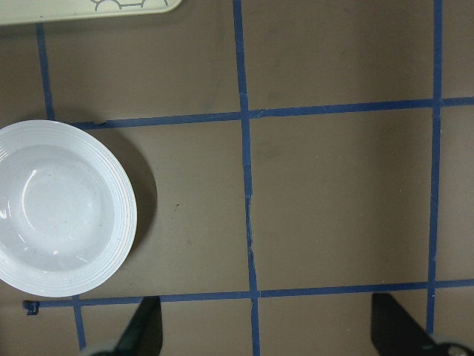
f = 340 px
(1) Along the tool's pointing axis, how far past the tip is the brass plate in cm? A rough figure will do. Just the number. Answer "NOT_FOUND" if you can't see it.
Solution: NOT_FOUND
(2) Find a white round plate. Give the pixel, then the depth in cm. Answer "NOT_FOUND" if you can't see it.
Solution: (59, 208), 45 cm
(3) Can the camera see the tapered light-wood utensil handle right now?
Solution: no
